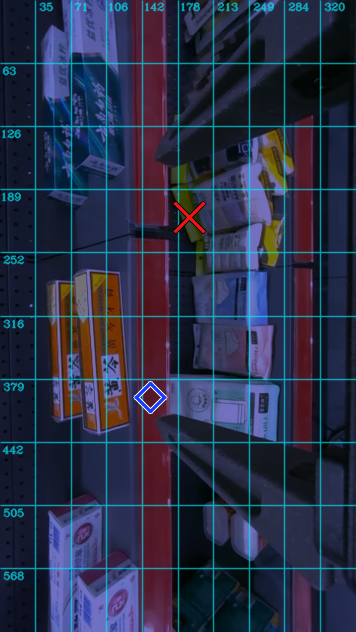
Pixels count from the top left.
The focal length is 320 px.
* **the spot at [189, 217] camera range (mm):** 787
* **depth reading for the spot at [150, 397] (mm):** 383
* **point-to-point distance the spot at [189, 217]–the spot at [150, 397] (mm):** 530
